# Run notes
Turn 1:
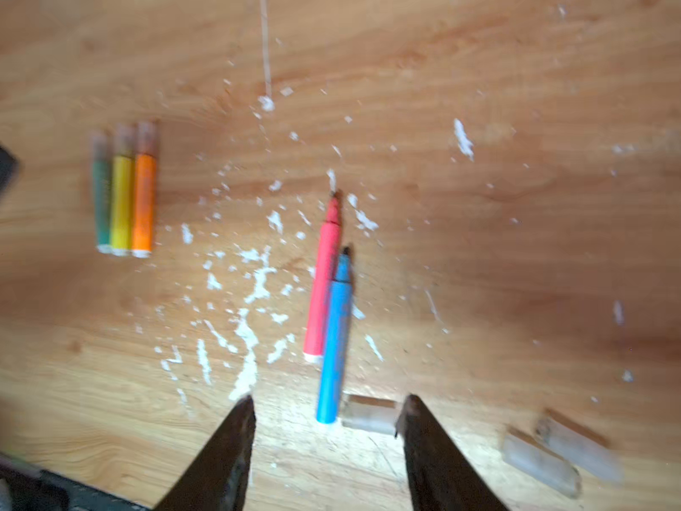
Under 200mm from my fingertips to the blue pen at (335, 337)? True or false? True.
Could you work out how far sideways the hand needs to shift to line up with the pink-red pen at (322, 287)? I'd say 3mm to the left.
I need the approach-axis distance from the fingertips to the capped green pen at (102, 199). 237mm along the approach axis.
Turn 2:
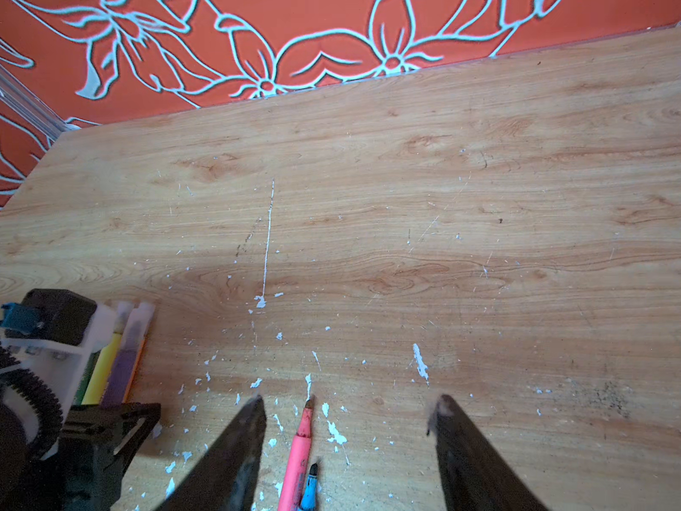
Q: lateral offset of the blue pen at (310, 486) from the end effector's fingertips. I'd say 29mm to the left.
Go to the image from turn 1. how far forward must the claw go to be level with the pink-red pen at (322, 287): 119mm.
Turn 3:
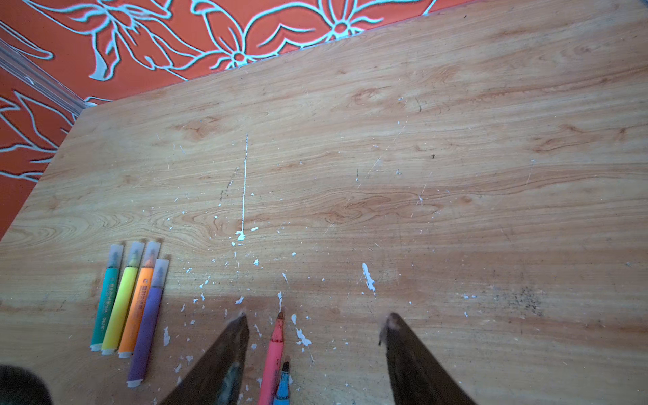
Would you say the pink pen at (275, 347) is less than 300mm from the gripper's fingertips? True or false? True.
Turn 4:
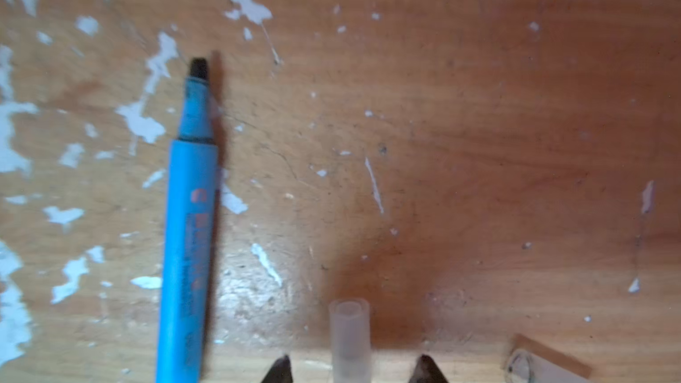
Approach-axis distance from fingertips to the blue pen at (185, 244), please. That'd be 26mm.
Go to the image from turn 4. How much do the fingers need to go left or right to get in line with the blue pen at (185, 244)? It's 57mm to the left.
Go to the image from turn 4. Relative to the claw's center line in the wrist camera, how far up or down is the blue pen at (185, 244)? Move 28mm up.
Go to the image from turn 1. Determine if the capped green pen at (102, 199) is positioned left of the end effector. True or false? True.
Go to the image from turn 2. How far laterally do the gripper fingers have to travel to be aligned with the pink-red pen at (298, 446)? For the pink-red pen at (298, 446): 39mm to the left.
